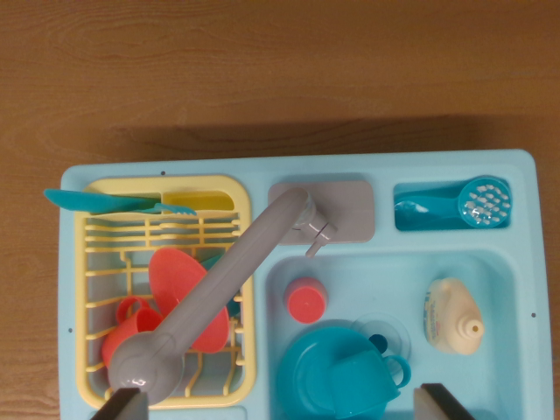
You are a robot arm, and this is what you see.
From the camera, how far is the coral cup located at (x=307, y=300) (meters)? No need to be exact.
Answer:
The z-distance from the camera to the coral cup located at (x=307, y=300) is 0.43 meters.
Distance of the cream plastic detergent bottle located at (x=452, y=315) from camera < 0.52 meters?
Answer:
Yes
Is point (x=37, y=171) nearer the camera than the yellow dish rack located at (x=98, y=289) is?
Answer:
No
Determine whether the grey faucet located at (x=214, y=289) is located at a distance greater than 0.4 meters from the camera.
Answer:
No
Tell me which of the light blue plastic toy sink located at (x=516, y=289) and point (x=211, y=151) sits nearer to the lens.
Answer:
Depth-wise, of the light blue plastic toy sink located at (x=516, y=289) and point (x=211, y=151), the nearer is the light blue plastic toy sink located at (x=516, y=289).
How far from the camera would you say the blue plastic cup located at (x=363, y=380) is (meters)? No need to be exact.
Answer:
Looking through the camera, the blue plastic cup located at (x=363, y=380) is about 0.43 meters away.
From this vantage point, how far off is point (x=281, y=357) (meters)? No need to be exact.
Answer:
From the viewpoint of this photo, point (x=281, y=357) is 0.48 meters away.
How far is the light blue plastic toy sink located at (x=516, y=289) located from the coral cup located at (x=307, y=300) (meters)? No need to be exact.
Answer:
The vector from the light blue plastic toy sink located at (x=516, y=289) to the coral cup located at (x=307, y=300) has a length of 0.17 meters.
